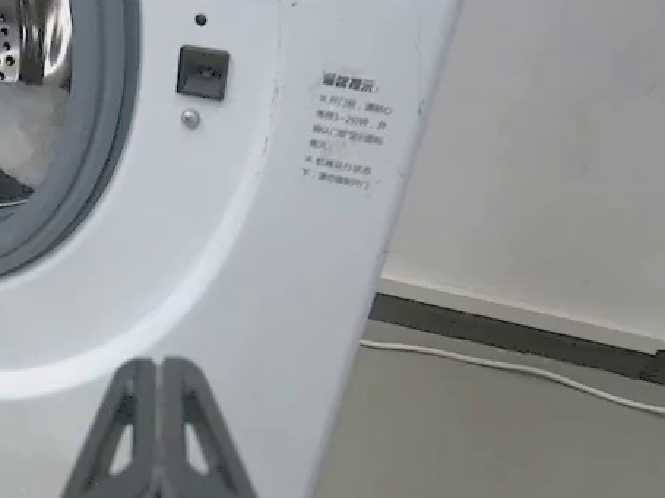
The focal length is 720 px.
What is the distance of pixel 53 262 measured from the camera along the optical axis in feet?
1.29

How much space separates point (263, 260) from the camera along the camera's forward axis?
351 millimetres

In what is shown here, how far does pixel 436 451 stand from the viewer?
827 mm

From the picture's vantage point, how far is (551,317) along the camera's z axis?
0.97m

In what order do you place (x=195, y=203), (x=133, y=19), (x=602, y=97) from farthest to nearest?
(x=602, y=97)
(x=195, y=203)
(x=133, y=19)

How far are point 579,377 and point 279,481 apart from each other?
642 mm

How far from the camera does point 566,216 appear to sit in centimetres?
91.8

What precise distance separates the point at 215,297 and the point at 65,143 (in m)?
0.11

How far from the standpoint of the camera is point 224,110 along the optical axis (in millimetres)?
338

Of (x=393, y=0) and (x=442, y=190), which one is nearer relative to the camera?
(x=393, y=0)

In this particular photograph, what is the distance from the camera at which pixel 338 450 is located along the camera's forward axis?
79.9 centimetres

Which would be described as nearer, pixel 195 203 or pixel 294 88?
pixel 294 88

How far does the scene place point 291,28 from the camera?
299 millimetres

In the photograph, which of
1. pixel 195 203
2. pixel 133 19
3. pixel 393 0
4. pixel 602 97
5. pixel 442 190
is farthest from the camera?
pixel 442 190

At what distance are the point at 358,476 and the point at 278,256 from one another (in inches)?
19.32

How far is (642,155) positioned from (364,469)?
0.45 m

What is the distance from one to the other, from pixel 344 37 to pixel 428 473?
0.60m

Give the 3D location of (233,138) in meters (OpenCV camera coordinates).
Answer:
(-0.047, -0.052, 0.343)

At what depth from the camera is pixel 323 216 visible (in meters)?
0.34

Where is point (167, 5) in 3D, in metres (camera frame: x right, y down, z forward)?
(-0.072, -0.108, 0.320)

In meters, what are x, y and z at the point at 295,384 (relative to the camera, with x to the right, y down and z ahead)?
(-0.019, 0.072, 0.387)

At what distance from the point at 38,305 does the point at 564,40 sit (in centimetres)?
62.9
